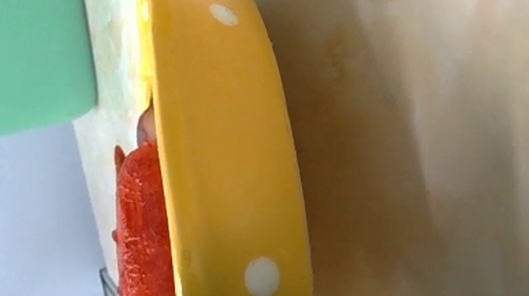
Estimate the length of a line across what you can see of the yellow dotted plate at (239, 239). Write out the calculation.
Real size: about 2.3 cm
Edge pixels: (171, 236), (304, 220)
Size in pixels = sqrt((304 - 171)^2 + (236 - 220)^2) = 134 px
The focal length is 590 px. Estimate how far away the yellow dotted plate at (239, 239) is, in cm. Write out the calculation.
Depth = focal length * real size / size in pixels = 590 * 2.3 / 134 = 10.1 cm
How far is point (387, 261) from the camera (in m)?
0.15
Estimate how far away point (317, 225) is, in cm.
18.0
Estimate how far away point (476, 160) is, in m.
0.11
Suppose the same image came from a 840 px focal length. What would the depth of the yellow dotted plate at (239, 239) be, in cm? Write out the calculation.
Depth = focal length * real size / size in pixels = 840 * 2.3 / 134 = 14.4 cm
